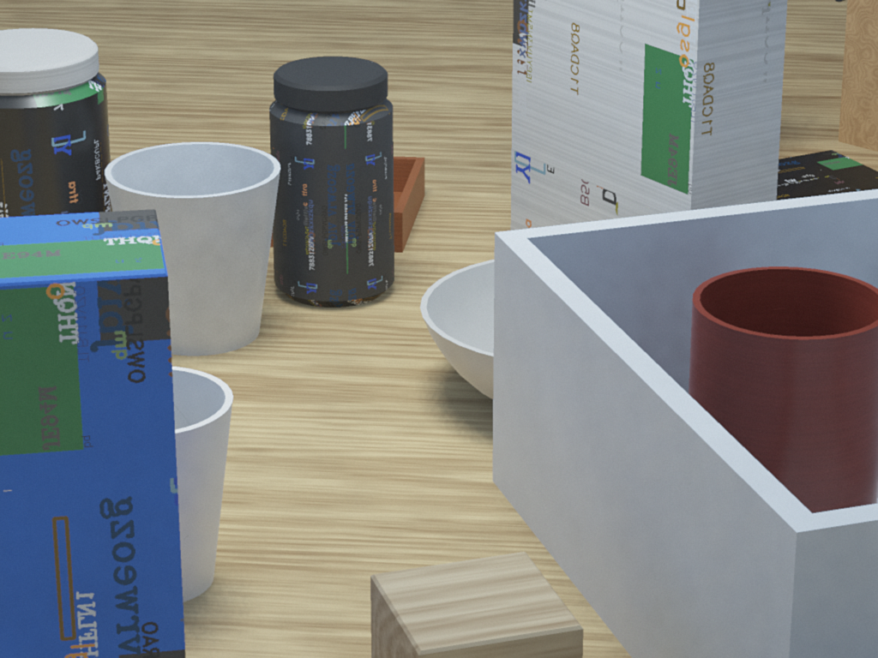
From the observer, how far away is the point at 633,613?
946 mm

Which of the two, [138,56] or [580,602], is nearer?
[580,602]

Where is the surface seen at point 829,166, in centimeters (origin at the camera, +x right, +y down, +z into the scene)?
(23.8, -9.9, 147.7)

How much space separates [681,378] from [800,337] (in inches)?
5.83

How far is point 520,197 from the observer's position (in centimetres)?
137.4

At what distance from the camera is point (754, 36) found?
1238 mm

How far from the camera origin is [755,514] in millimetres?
821

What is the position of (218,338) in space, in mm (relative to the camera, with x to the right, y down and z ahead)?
(-112, 5, 1232)

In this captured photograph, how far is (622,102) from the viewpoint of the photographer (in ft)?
4.191

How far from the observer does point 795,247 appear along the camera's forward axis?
109.2 centimetres

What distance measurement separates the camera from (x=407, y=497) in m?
1.085

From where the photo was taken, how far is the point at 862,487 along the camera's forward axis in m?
0.993

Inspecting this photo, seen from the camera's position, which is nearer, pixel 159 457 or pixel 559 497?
pixel 159 457

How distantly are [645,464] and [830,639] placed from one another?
0.419 ft

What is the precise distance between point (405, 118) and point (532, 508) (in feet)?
1.977

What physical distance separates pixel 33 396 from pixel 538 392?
0.898 feet

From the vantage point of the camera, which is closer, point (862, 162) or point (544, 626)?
point (544, 626)

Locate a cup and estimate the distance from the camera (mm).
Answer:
(206,235), 1200 mm
